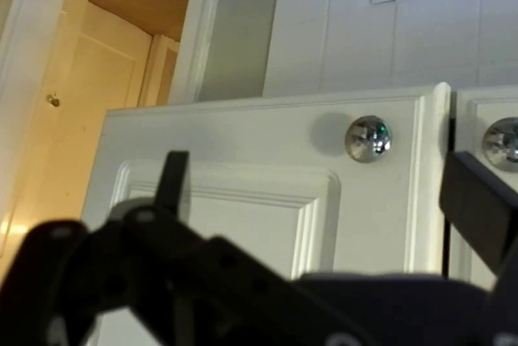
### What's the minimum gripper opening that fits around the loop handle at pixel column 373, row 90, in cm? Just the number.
Not in frame

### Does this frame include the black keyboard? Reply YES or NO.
NO

